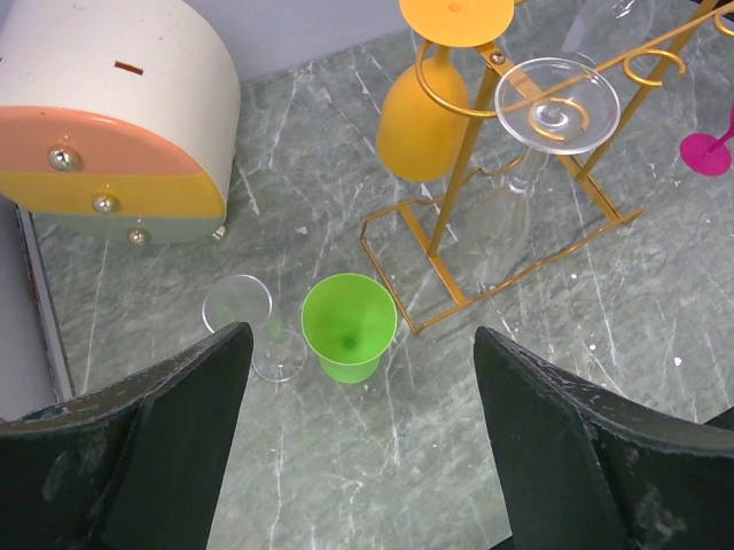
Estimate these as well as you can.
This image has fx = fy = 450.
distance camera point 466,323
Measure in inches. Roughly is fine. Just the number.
22
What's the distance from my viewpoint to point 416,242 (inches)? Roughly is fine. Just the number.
24
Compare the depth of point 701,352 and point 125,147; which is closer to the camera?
point 125,147
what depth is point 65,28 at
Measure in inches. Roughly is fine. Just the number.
15
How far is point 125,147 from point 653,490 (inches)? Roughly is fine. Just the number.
17
